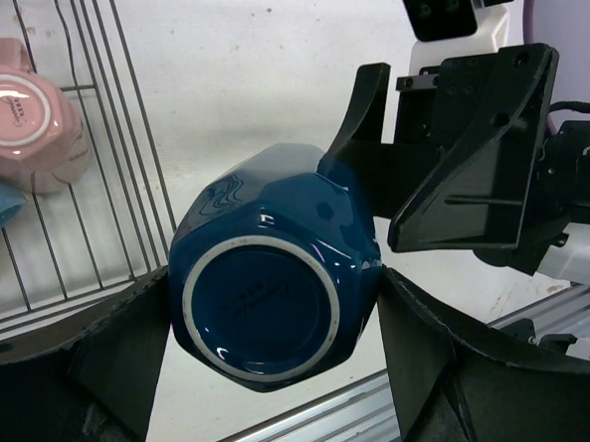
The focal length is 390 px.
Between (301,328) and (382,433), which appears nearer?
(301,328)

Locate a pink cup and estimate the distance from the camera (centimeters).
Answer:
(26,113), 25.2 centimeters

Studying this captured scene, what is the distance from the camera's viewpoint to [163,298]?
11.8 cm

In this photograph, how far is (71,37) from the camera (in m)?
0.384

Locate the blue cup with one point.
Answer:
(260, 323)

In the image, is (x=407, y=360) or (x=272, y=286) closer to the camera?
(x=407, y=360)

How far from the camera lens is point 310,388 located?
19.02 inches

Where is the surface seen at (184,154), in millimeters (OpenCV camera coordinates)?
(-122, -74, 428)

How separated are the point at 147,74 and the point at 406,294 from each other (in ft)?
1.324

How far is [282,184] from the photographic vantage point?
125 mm

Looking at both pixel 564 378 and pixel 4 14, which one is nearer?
pixel 564 378

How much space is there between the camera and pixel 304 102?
49.6 centimetres

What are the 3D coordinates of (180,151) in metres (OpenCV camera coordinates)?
(-0.126, -0.077, 0.426)

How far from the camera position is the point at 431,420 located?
0.075m

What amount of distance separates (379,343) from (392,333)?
0.056 feet

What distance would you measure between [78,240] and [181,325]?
0.314 metres

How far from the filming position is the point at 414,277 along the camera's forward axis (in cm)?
56.4

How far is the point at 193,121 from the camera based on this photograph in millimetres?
433

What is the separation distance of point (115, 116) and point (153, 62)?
7.4 cm
